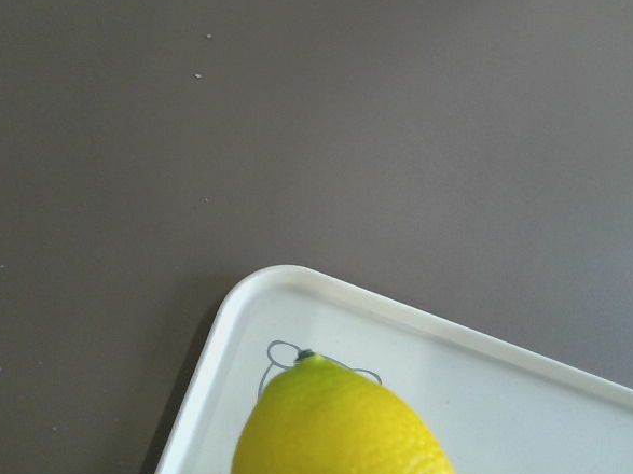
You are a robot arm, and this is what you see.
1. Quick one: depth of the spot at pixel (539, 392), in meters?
Approximately 0.269 m.
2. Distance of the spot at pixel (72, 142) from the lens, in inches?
I'd say 9.6 in.
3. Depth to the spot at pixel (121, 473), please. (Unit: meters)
Close to 0.215 m.
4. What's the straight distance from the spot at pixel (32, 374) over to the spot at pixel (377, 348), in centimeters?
About 15.9 cm apart.
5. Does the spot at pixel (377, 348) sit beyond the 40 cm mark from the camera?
no
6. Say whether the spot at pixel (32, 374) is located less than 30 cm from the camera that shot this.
yes
